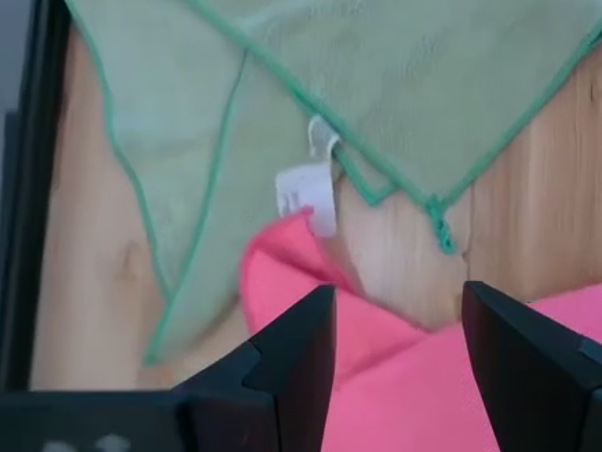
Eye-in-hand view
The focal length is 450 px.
distant one of the white tag near column 303, row 192, pixel column 149, row 296: pixel column 149, row 296
pixel column 598, row 190 distance from viewpoint: 23 cm
pixel column 566, row 317 depth: 22 cm
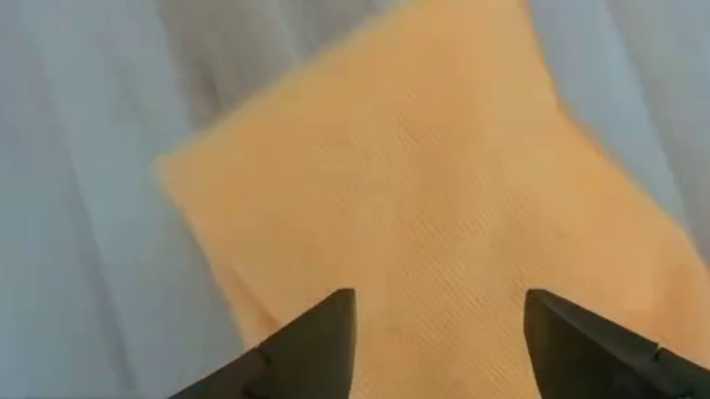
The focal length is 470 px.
the cloth near column 424, row 166 distance from viewpoint: 17 cm
pixel column 564, row 35 depth: 19 cm
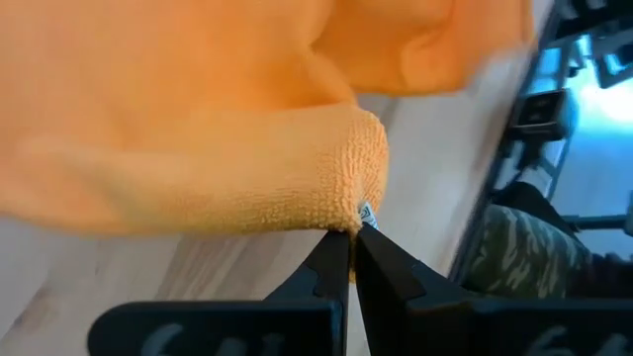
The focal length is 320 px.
pixel column 21, row 21 distance from viewpoint: 15 cm
pixel column 563, row 125 depth: 31 cm
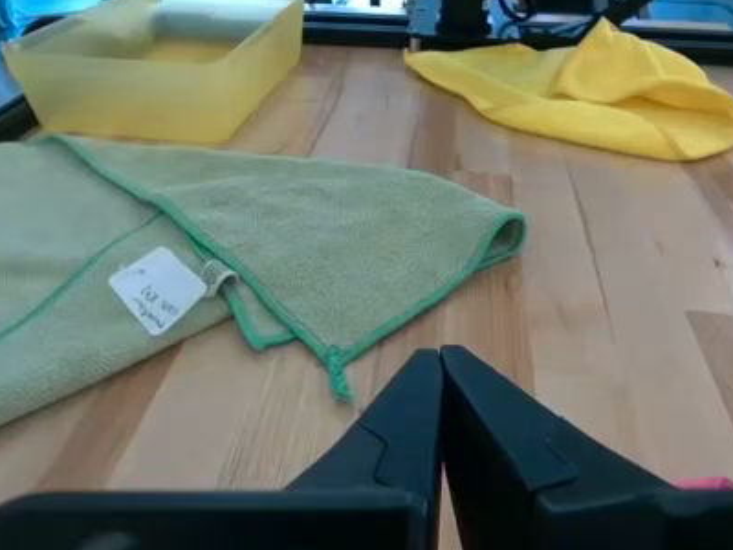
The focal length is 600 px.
pixel column 204, row 376 distance from viewpoint: 28 cm
pixel column 151, row 286 depth: 31 cm
